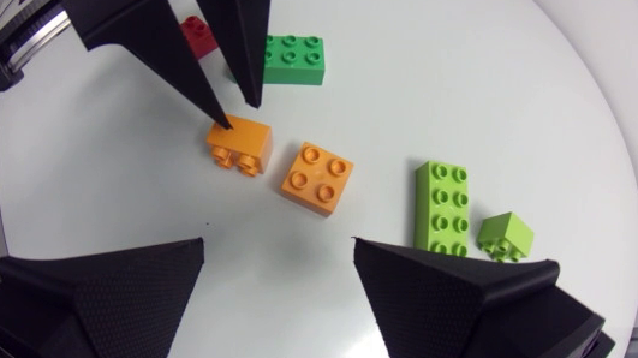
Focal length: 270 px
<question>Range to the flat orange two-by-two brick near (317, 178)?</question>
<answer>0.150 m.</answer>
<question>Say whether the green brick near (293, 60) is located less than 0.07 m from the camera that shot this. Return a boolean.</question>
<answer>False</answer>
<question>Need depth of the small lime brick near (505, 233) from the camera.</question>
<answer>0.146 m.</answer>
